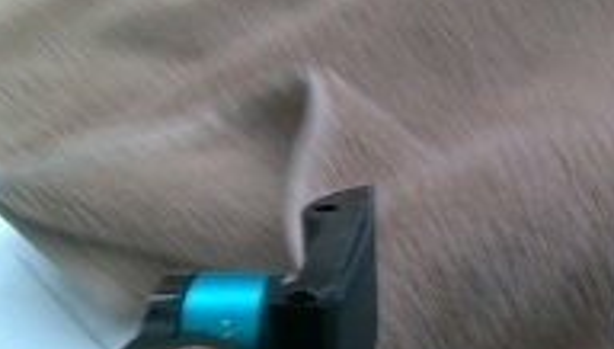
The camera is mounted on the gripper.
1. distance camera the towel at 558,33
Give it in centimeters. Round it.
approximately 23 centimeters
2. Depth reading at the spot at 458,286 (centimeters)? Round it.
approximately 15 centimeters
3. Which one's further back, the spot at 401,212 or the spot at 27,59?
the spot at 27,59
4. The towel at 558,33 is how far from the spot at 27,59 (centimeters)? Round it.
approximately 19 centimeters
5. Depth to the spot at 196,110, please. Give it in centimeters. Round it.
approximately 23 centimeters
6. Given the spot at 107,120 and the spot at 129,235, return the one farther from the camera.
the spot at 107,120
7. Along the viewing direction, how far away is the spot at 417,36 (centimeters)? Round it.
approximately 23 centimeters
